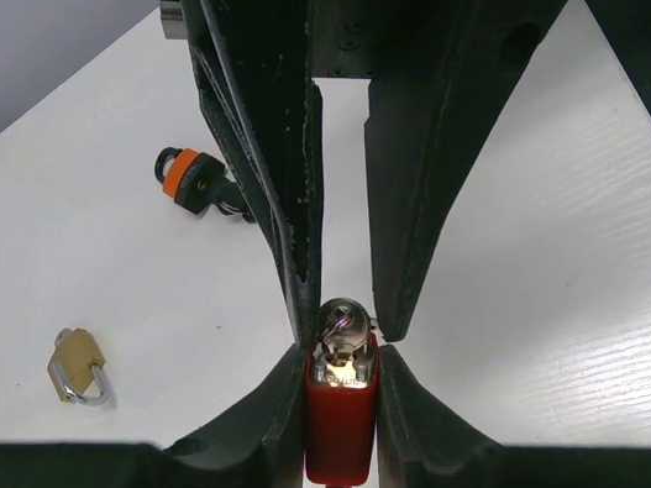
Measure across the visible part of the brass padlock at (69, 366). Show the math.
Actual size ≈ 4.1 cm
Edge pixels: (48, 366), (103, 366)
Size in pixels = 103 − 48 = 55 px
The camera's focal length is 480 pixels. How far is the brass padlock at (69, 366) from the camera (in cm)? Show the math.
Depth = focal length × actual size / size in pixels = 480 × 4.1 / 55 = 35.8 cm
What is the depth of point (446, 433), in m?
0.081
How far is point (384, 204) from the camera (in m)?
0.128
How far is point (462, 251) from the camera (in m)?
0.275
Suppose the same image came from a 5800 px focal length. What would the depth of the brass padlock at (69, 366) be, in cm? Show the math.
Depth = focal length × actual size / size in pixels = 5800 × 4.1 / 55 = 432.4 cm
